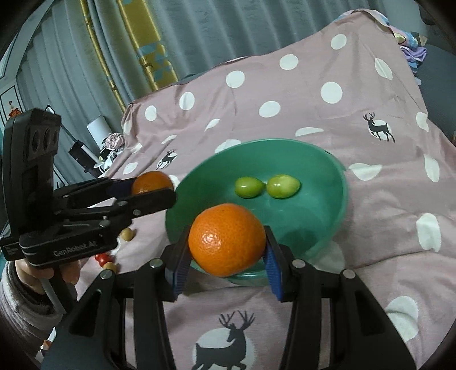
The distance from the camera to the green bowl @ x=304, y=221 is 21.2 centimetres.
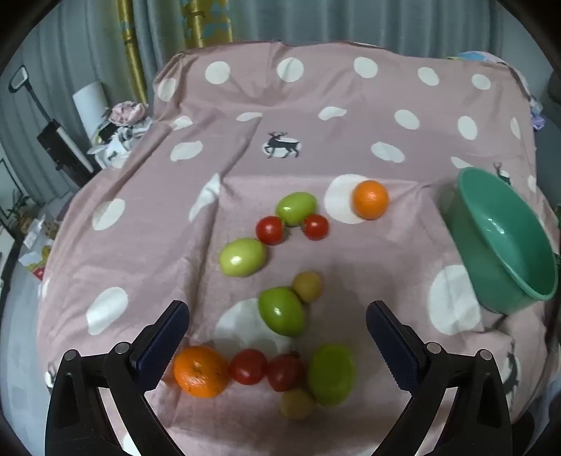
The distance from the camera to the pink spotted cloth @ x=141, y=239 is 24.8 centimetres.
